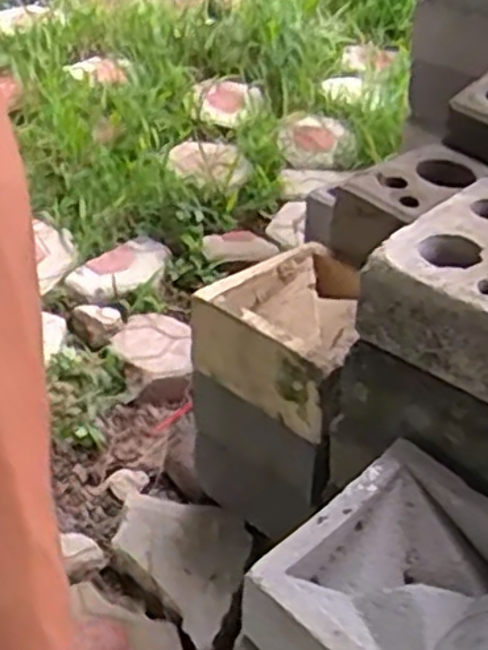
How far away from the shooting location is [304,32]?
6.126 feet

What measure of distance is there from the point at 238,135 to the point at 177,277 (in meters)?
0.431

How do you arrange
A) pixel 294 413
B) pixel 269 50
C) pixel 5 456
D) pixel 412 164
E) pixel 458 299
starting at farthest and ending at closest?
pixel 269 50
pixel 412 164
pixel 294 413
pixel 458 299
pixel 5 456

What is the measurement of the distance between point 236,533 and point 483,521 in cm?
41.5

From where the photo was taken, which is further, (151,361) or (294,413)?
(151,361)

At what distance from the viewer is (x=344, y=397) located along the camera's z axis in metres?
0.797

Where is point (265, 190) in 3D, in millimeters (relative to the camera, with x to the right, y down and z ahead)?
(44, -260, 1637)

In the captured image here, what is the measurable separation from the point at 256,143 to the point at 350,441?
105.1 cm

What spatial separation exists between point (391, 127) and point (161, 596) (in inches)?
45.66

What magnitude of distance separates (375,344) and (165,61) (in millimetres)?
1348

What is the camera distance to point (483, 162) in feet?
3.390

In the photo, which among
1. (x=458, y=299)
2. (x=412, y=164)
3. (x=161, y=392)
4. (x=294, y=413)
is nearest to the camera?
(x=458, y=299)

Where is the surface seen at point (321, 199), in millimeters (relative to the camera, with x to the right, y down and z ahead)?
(124, -199, 1340)

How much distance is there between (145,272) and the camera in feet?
4.867

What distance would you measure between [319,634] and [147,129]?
128.2cm

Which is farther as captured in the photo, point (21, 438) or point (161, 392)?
point (161, 392)

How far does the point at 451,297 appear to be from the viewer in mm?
663

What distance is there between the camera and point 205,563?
0.988 metres

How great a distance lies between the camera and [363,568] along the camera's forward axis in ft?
2.216

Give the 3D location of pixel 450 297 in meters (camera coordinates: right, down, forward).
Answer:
(0.166, -0.022, 0.663)

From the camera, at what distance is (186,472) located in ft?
3.661

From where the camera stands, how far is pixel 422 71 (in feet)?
4.336

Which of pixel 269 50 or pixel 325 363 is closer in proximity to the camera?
pixel 325 363
